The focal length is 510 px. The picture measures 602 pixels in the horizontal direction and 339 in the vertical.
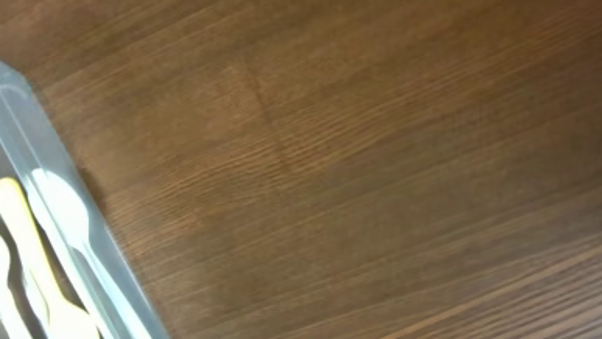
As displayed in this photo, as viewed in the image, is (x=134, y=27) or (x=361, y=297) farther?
(x=134, y=27)

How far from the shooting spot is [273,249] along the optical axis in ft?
1.158

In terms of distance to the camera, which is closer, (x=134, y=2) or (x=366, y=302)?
(x=366, y=302)

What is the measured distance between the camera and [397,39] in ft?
1.202

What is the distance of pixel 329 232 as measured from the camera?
1.159 feet

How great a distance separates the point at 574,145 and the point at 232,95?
0.229 metres

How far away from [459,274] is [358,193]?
8.4 centimetres

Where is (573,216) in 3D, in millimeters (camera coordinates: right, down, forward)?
(172, 31, 350)

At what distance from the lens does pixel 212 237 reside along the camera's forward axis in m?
0.355

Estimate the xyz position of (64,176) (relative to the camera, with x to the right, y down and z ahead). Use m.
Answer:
(-0.171, 0.005, 0.345)

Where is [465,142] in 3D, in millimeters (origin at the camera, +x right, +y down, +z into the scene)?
(108, -18, 357)

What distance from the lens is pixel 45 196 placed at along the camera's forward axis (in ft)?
1.112

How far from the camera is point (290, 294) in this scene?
0.350m

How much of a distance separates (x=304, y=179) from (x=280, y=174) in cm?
1.7

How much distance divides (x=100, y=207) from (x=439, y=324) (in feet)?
0.823

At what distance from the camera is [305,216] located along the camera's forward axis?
35.5cm

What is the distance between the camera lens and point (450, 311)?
0.346 m

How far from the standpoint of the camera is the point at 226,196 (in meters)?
0.358

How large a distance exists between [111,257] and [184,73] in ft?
0.478

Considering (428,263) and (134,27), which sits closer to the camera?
(428,263)

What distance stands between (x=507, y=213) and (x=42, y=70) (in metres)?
0.352
